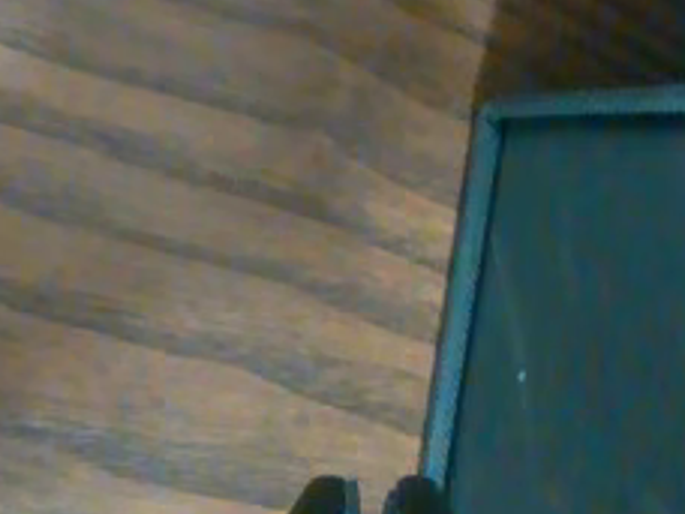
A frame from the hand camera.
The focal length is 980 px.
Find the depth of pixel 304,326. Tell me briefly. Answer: From where the picture was taken, pixel 304,326 is about 135 mm away.
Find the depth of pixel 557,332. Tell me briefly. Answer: From where the picture was taken, pixel 557,332 is about 127 mm away.
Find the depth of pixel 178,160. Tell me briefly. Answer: From where the picture was taken, pixel 178,160 is about 124 mm away.
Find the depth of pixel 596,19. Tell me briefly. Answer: From where the picture was taken, pixel 596,19 is about 152 mm away.
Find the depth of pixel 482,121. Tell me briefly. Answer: From where the picture was taken, pixel 482,121 is about 142 mm away.
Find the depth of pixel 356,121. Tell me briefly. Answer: From where the picture was taken, pixel 356,121 is about 135 mm away.
